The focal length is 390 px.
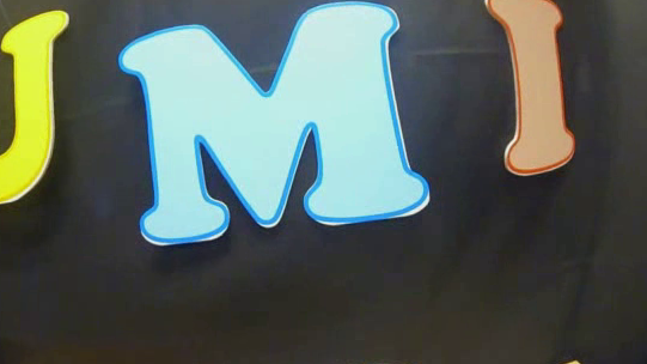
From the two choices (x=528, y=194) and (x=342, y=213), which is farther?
(x=528, y=194)

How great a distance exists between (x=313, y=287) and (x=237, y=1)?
40.6 cm

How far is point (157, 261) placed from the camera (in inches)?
16.75

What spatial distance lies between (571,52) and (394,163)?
36.3 cm

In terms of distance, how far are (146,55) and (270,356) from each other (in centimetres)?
46.8

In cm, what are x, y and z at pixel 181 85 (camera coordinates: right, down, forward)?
(-15.5, -12.6, 39.6)

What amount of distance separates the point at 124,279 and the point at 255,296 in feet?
0.57

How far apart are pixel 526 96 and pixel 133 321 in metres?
0.63

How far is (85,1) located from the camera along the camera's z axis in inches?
15.15

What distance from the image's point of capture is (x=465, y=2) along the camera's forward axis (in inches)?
16.77

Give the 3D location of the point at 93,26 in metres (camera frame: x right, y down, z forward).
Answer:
(-0.282, -0.237, 0.389)

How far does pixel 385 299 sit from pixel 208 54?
0.41 meters

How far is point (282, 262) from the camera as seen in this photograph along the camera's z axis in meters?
0.44

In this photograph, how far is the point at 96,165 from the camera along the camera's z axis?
40.5 centimetres

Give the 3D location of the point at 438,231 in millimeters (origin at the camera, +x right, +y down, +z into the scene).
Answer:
(147, 68, 467)

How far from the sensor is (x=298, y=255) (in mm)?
438

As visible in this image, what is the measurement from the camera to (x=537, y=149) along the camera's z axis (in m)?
0.47

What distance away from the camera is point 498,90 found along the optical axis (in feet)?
1.46

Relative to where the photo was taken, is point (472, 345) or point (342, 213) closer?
point (342, 213)

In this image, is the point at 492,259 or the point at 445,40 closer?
the point at 445,40

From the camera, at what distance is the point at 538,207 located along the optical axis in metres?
0.49
